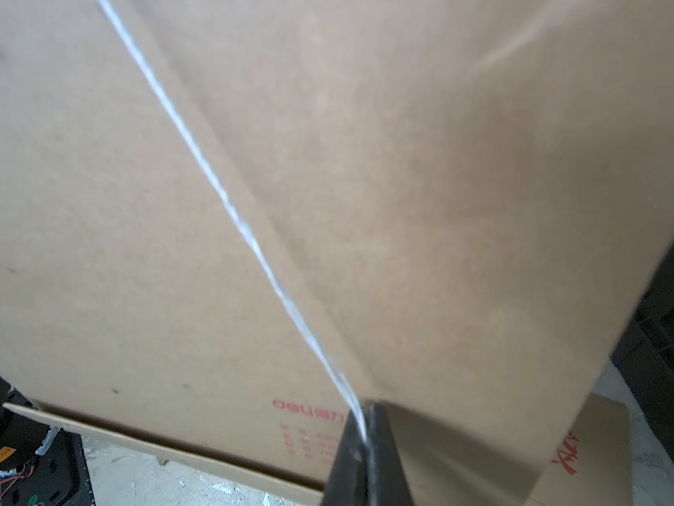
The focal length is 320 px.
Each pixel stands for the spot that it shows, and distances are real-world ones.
- Euclidean point 641,214–point 425,408: 0.070m
- distance between point 396,426 and point 28,120: 0.120m
- point 425,408 depth from viewpoint: 0.092m
- closer one (point 641,214, point 396,426): Point 641,214
- point 299,443 rearward offset from point 28,120: 0.047m
